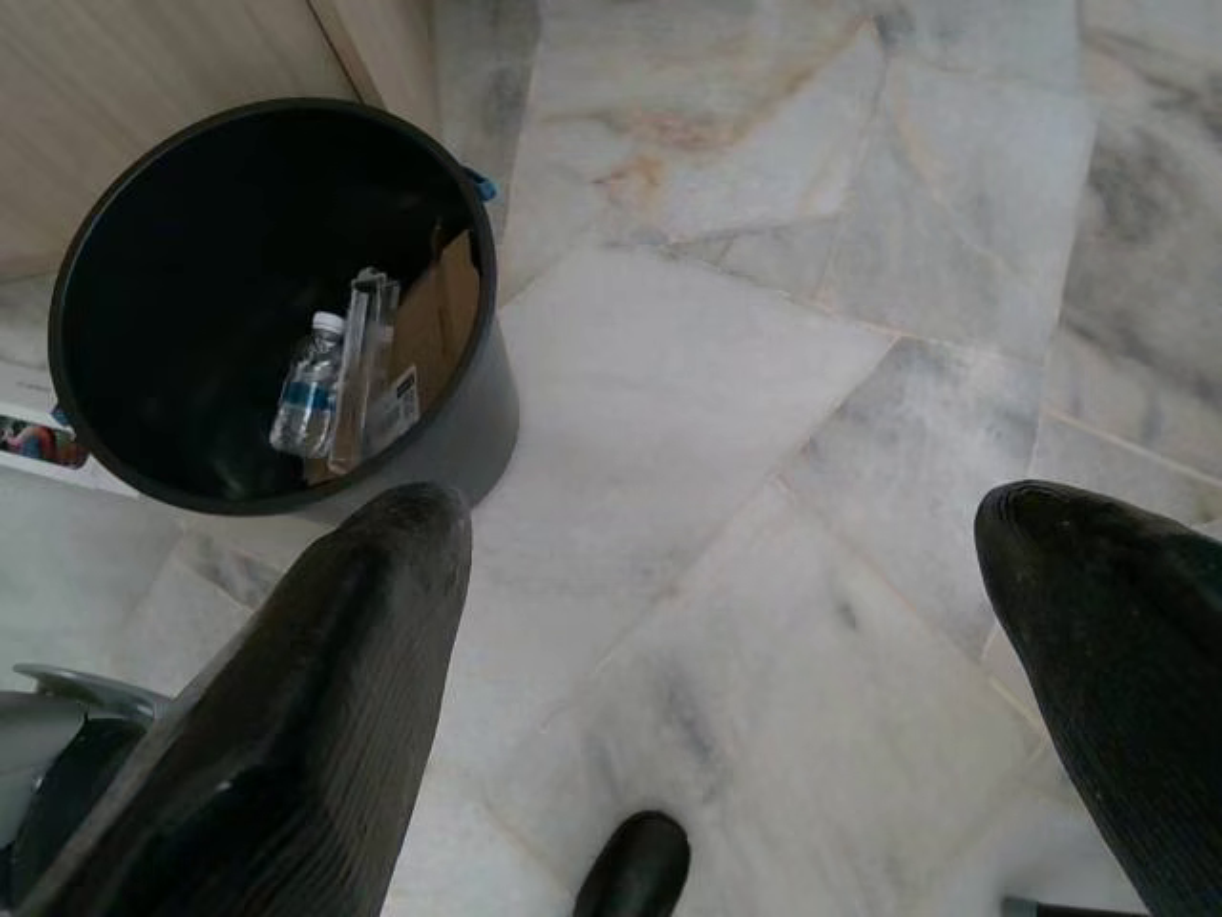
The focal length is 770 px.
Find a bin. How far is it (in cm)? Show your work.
Position in the image: (115, 230)
Endpoints: (48, 320), (495, 294)
Size in the image = √((495 − 48)² + (320 − 294)²) = 448 px
Real size ≈ 28.8 cm
Depth = focal length × real size / size in the image = 770 × 28.8 / 448 = 49.5 cm
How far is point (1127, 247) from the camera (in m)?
0.747
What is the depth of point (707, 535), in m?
0.693
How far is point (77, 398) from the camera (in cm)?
47.6
